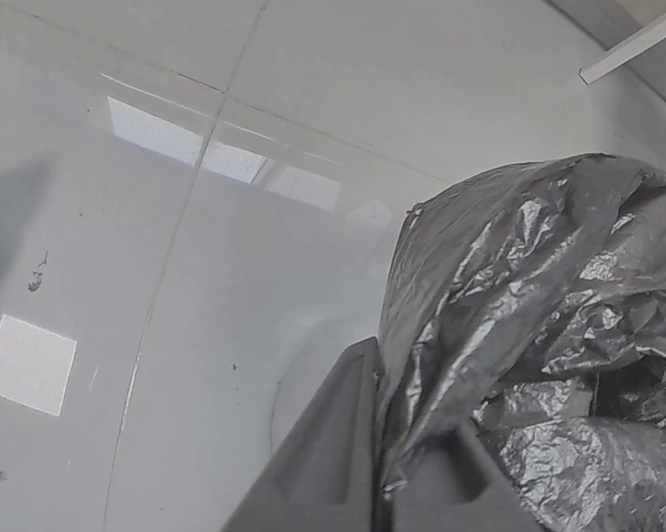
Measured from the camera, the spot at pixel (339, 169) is 34.4 cm away.
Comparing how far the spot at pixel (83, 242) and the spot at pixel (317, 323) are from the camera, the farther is the spot at pixel (317, 323).
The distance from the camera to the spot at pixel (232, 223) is 30.1 cm.
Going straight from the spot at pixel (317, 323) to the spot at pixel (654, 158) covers 77.7 cm.
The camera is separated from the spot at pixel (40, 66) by 24.6 cm.
